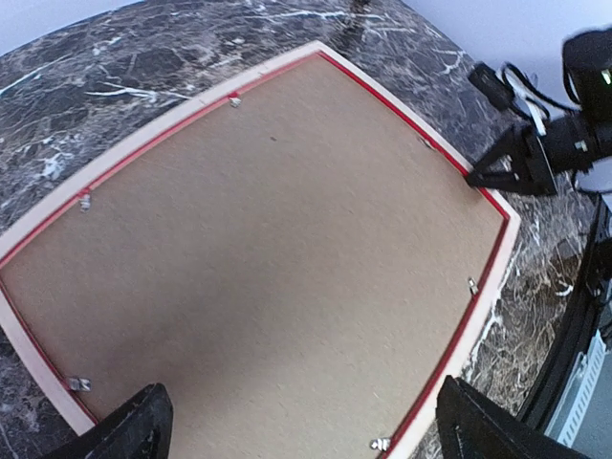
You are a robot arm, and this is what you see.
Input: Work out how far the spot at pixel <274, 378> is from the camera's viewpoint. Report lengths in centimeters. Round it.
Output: 21 cm
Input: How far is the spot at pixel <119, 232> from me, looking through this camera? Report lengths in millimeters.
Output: 220 mm
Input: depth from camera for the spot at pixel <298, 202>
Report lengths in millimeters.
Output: 267 mm
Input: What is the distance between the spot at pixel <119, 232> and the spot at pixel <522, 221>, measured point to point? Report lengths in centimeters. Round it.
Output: 45 cm
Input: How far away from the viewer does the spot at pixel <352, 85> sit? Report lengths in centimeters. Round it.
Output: 35 cm
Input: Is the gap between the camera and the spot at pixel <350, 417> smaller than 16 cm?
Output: no
